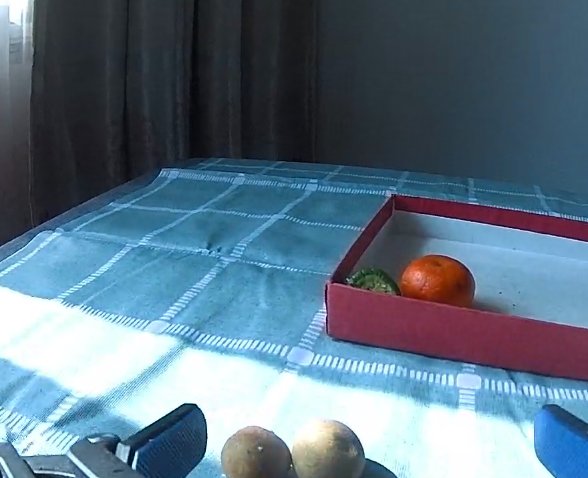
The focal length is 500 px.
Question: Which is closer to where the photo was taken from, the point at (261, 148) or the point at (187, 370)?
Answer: The point at (187, 370).

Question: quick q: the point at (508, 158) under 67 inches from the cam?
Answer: Yes.

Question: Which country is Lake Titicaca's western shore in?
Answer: The western shore of Lake Titicaca is in Peru.

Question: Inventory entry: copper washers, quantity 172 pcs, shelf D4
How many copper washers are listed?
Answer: 172 pcs

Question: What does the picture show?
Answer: A table with a blue-green checked cloth holds a shallow red box containing an orange fruit and a green item, with two roundish brown and tan objects near the gripper and dark curtains behind.

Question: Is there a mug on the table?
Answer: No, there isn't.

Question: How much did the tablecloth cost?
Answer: Can't tell from the photo.

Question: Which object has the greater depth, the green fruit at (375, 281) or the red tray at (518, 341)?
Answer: The green fruit.

